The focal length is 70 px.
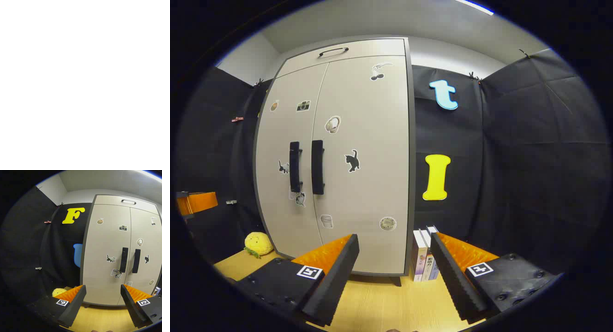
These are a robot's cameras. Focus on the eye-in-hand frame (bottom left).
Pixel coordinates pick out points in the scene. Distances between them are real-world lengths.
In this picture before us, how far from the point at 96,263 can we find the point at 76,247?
1.572 feet

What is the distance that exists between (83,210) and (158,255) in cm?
99.2

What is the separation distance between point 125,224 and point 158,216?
311 mm

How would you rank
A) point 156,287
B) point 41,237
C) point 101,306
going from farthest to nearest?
point 41,237 → point 101,306 → point 156,287

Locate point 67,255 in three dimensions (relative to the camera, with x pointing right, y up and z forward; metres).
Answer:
(-0.161, -0.058, 0.861)

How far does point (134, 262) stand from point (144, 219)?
0.329 meters

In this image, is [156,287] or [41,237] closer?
[156,287]

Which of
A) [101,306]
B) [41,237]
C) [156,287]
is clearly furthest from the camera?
[41,237]

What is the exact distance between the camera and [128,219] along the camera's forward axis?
0.324 metres

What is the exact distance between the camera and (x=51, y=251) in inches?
36.77

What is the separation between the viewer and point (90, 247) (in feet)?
1.299

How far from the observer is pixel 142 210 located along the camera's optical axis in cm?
28.0

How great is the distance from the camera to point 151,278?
24.9cm

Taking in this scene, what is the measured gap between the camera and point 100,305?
392 millimetres

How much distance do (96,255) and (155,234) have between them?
1.326 feet

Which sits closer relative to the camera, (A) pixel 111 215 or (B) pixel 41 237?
(A) pixel 111 215

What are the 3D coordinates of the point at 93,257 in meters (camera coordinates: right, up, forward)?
(0.070, -0.043, 0.390)

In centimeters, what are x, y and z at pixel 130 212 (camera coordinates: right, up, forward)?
(29.0, 29.4, 32.0)

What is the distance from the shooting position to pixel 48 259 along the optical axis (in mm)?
946

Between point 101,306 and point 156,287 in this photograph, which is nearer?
point 156,287

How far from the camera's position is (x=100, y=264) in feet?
1.241

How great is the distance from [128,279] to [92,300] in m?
0.308

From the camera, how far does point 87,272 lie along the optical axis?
404mm
